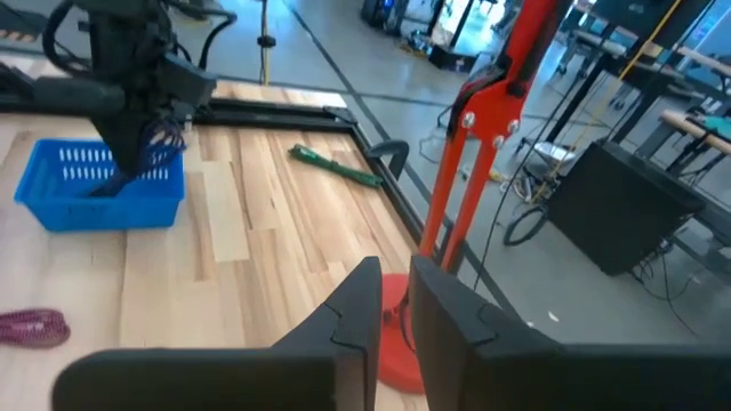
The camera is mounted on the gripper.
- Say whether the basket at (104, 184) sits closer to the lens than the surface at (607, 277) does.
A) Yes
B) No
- A
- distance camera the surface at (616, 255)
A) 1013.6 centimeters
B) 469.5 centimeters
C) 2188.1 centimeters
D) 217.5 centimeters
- D
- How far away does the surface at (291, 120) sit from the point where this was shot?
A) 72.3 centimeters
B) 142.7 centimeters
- A
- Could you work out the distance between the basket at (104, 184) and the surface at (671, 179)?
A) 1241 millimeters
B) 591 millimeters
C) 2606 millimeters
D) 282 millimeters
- C
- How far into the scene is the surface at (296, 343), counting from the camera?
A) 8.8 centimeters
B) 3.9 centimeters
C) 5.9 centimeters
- C
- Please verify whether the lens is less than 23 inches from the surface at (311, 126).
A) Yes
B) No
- B
